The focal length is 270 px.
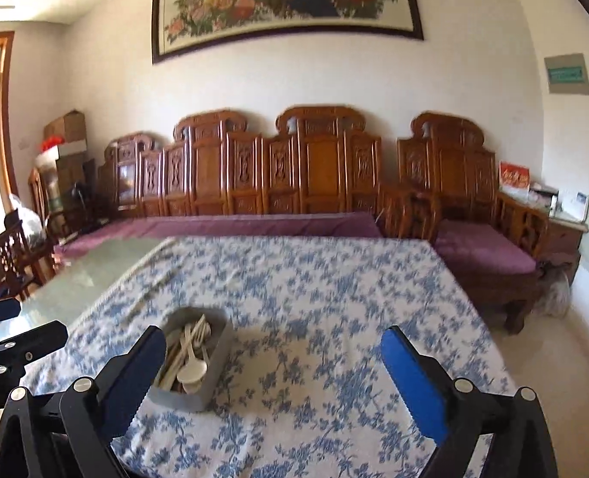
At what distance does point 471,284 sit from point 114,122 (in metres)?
2.482

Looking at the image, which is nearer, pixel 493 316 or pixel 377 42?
pixel 493 316

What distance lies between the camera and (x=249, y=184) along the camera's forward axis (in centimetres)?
154.7

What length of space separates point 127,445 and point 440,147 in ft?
5.841

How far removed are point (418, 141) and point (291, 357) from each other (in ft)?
4.674

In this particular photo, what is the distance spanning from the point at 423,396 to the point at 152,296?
0.681 m

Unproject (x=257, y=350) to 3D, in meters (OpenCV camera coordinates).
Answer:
(-0.066, 0.202, 0.448)

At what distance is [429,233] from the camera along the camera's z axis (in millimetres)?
954

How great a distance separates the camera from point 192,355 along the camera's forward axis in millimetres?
402

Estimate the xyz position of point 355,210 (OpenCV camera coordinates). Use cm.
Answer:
(35.3, -16.3, 149.6)

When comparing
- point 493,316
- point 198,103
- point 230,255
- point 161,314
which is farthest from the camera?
point 198,103

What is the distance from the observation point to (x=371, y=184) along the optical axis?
57.15 inches

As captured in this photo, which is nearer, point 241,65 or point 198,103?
point 241,65

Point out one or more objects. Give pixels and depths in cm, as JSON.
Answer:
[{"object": "cloth", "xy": [339, 301], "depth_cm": 58.3}, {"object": "tin", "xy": [193, 366], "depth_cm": 38.0}]

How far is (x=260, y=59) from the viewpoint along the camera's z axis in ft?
4.457

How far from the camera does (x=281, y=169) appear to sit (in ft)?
4.948

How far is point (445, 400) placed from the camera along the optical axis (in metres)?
0.062

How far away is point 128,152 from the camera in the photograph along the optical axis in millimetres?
1622
